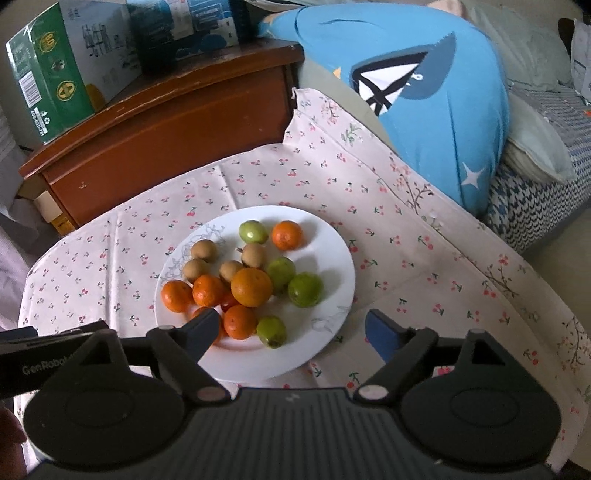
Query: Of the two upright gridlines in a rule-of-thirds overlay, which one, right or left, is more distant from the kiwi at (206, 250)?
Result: right
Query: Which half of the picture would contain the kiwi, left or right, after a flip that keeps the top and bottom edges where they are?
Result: right
